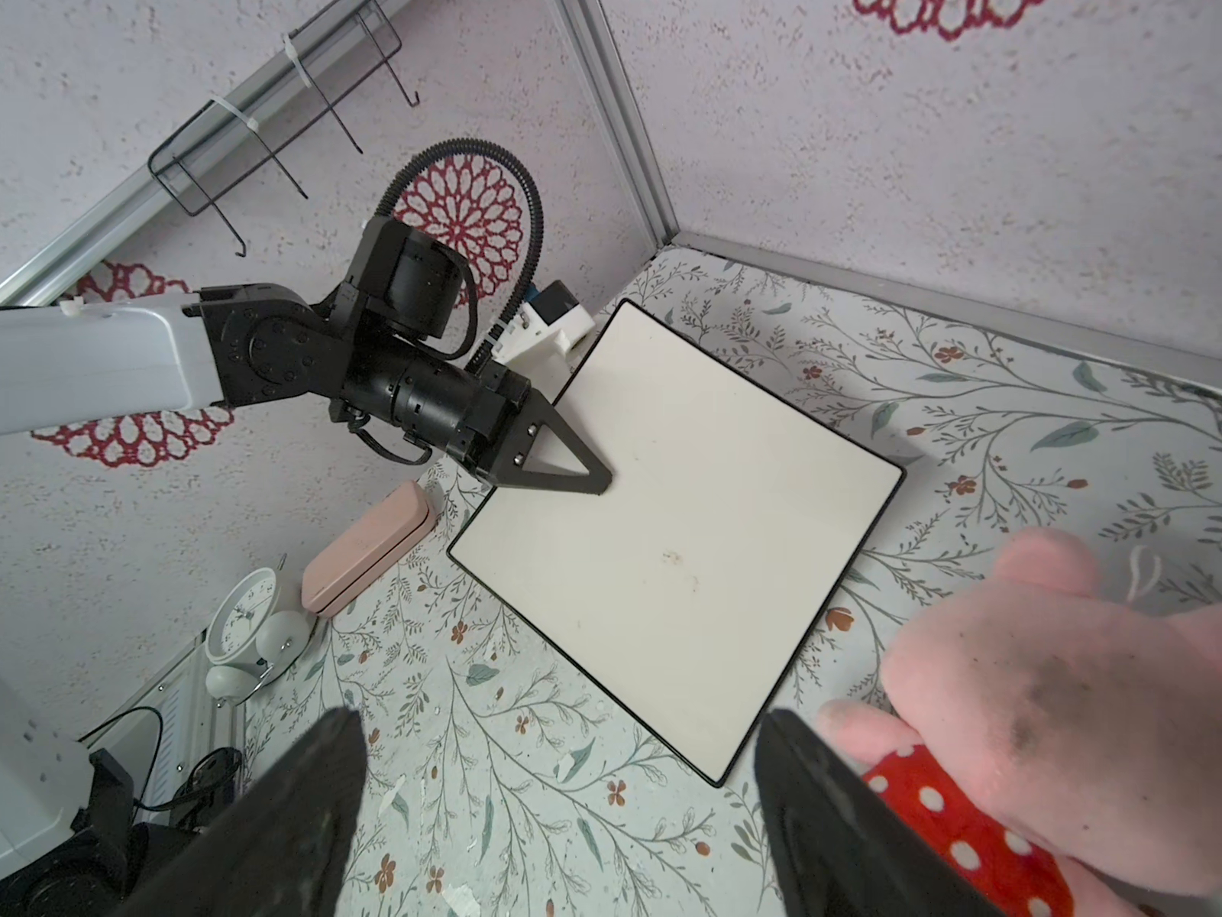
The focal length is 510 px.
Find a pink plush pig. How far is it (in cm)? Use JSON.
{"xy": [1098, 724], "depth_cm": 18.1}
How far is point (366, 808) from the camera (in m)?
0.41
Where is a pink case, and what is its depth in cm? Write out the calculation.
Pixel: (396, 523)
Edges: (303, 606), (425, 497)
Size in pixels = sqrt((425 - 303)^2 + (606 - 497)^2) = 164 px
Real size ≈ 17.0 cm
Depth = focal length * real size / size in pixels = 510 * 17.0 / 164 = 52.9 cm
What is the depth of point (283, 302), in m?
0.32
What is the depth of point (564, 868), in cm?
31.2
